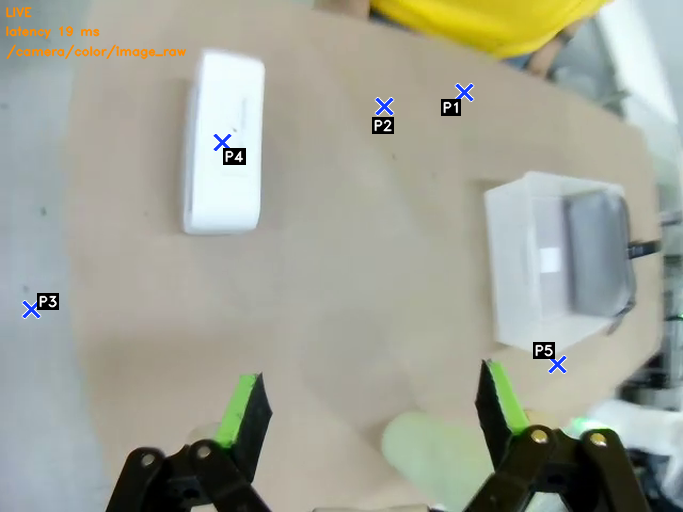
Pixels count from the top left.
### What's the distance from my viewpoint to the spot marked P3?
246 millimeters

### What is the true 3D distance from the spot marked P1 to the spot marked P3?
537 millimeters

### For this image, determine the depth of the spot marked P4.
247 millimeters

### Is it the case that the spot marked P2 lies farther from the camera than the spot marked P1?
nope

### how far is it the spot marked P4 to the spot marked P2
213 millimeters

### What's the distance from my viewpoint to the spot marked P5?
538 millimeters

